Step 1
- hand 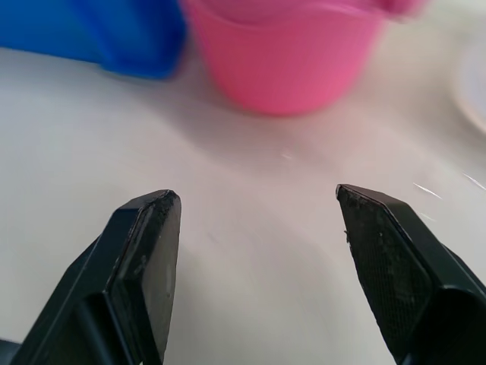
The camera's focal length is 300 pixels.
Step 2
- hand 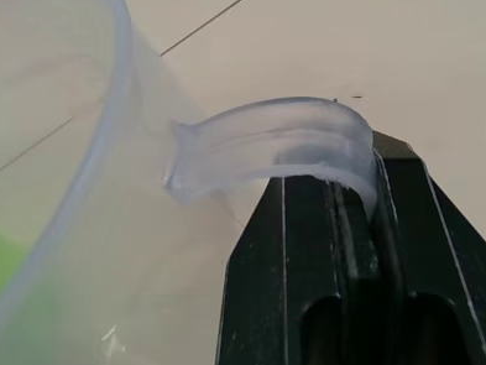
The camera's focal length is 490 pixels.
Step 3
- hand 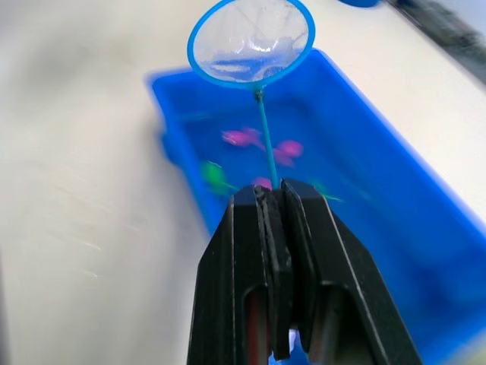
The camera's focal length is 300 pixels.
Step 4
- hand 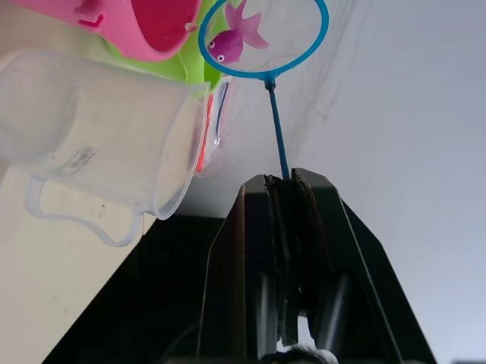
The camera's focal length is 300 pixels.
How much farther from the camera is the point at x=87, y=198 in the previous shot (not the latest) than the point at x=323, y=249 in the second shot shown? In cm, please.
22.2 cm.
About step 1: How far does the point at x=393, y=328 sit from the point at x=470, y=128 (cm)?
14.0 cm.
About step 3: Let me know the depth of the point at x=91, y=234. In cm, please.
26.4 cm.
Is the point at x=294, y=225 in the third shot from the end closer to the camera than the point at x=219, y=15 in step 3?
Yes.
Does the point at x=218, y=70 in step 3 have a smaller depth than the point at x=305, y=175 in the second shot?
No.
